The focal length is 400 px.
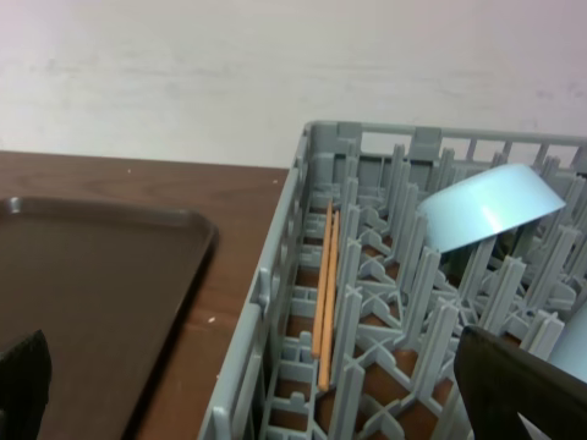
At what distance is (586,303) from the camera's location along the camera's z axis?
243 mm

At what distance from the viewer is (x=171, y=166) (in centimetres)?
60.7

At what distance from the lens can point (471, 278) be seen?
0.339 meters

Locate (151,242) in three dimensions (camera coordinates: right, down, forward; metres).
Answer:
(-0.158, 0.025, 0.425)

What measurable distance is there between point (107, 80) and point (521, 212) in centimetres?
56.1

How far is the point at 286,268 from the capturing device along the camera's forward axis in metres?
0.308

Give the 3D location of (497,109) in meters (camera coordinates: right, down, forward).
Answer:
(0.274, -0.150, 0.564)

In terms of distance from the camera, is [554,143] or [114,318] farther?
[554,143]

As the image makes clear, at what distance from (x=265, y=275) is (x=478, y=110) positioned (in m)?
0.458

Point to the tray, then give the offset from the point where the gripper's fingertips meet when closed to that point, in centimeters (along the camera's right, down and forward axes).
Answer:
[27,293], offset (-23.6, 3.4, 24.8)

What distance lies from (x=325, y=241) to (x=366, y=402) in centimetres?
17.4

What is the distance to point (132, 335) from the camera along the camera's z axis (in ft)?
1.023

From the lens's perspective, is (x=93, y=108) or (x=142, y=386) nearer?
(x=142, y=386)

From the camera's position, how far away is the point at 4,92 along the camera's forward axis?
0.590m

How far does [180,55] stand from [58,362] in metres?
0.436

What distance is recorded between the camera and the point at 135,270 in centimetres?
38.3

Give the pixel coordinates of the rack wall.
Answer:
(270, 319)

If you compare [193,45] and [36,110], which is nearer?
[193,45]

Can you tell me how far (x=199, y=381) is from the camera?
281 mm
